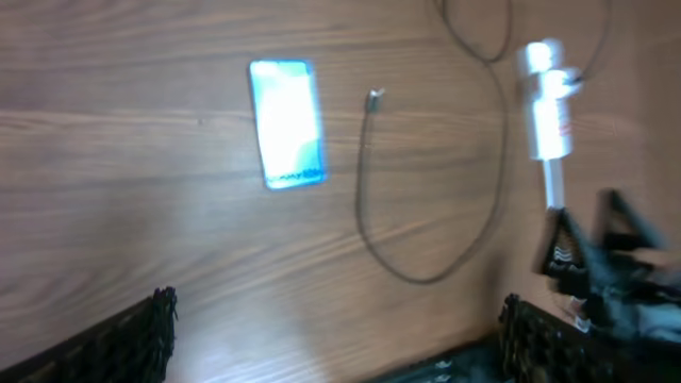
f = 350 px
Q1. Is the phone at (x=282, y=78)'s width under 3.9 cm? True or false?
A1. false

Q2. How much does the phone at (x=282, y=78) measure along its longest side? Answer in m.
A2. 0.158 m

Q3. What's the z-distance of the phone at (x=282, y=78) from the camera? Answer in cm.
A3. 42.9 cm

